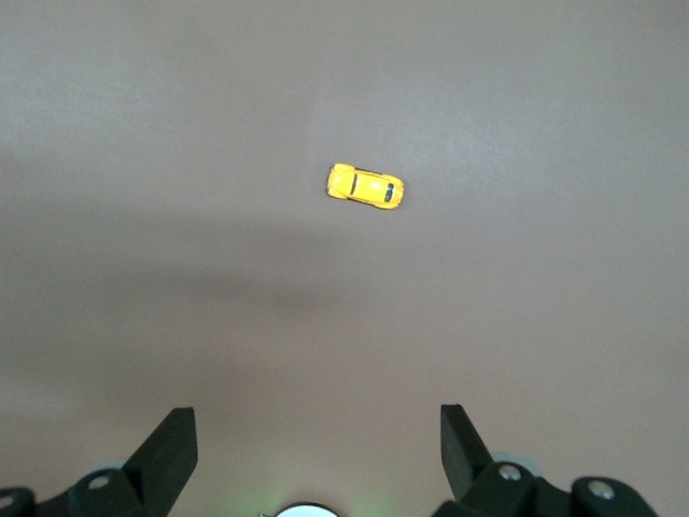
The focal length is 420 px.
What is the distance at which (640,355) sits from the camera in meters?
0.618

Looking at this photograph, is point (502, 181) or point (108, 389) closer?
point (502, 181)

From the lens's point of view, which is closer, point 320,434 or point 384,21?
point 384,21

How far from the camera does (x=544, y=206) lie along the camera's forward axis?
1.919 ft

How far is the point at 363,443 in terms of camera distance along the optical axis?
2.189ft

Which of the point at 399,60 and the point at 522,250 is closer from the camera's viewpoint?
the point at 399,60

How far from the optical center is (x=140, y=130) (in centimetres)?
59.0

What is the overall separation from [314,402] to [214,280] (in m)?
0.246

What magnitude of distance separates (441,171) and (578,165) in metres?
0.188

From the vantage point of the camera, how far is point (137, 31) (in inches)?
22.29

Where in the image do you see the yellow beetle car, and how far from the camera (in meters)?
(366, 187), 0.551 meters

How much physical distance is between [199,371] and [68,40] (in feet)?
1.674

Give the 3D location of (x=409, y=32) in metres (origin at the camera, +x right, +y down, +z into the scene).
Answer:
(0.083, -0.302, 0.550)

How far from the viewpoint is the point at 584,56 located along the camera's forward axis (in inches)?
21.49

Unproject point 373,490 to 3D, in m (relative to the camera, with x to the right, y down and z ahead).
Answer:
(0.043, 0.380, 0.683)

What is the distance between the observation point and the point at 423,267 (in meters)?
0.610

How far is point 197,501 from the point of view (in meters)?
0.703

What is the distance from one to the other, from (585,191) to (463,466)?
0.569 meters
